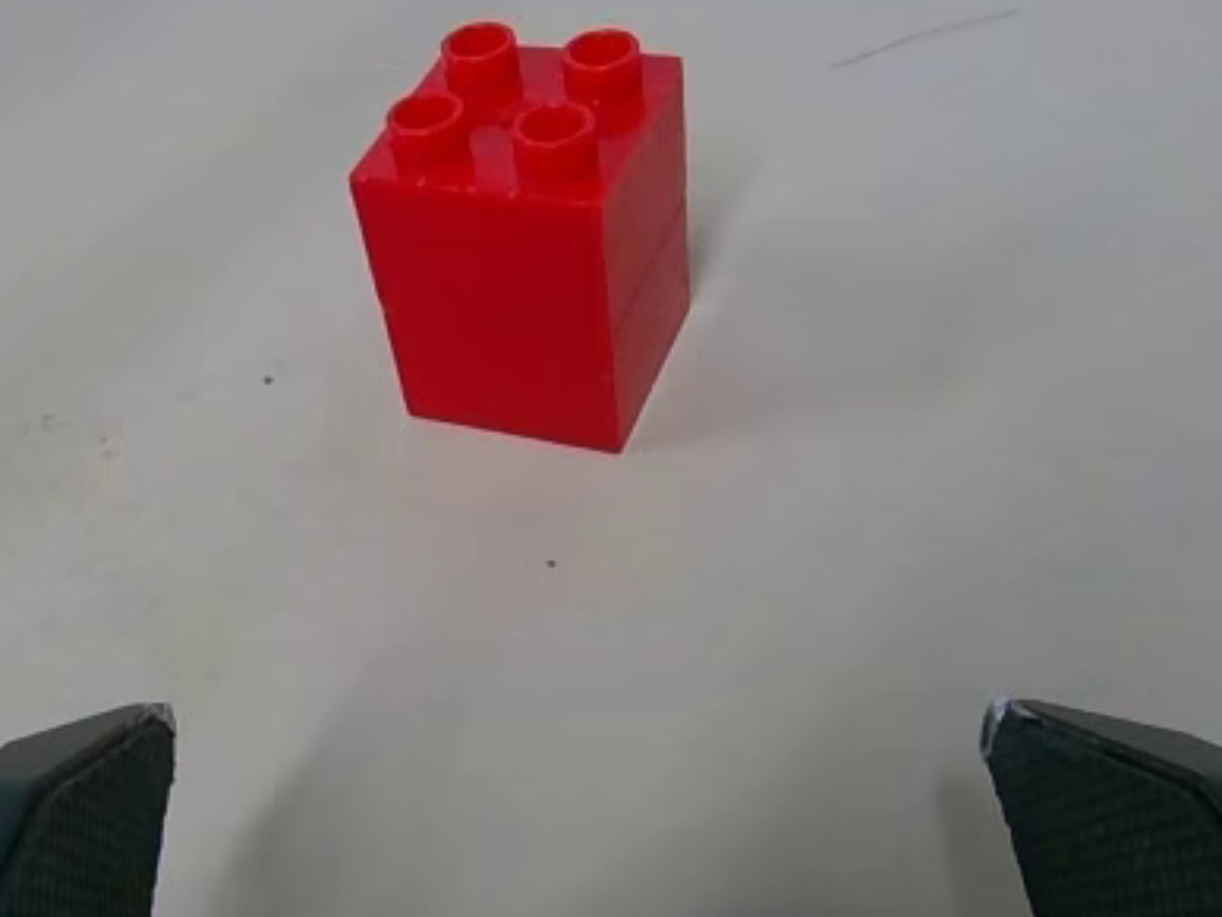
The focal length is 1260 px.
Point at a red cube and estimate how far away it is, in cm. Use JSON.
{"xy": [521, 187], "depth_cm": 13.1}
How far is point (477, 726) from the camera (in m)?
0.13
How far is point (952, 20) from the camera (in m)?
0.20
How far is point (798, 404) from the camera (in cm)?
15.2
